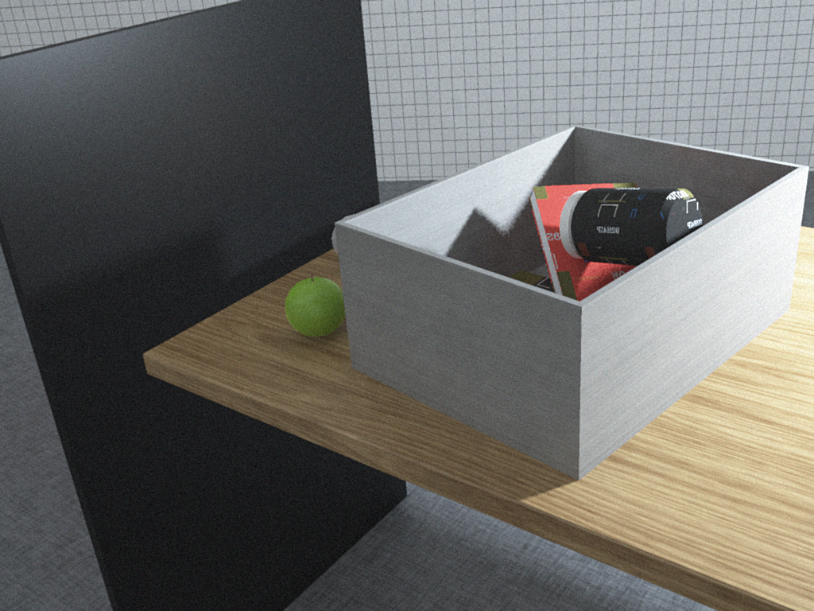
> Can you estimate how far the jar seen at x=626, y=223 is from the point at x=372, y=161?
84 cm
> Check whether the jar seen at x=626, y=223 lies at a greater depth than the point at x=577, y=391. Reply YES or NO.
YES
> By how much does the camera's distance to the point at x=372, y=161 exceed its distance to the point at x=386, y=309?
76 cm
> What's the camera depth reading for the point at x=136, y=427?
134 cm
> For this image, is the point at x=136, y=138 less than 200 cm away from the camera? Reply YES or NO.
YES
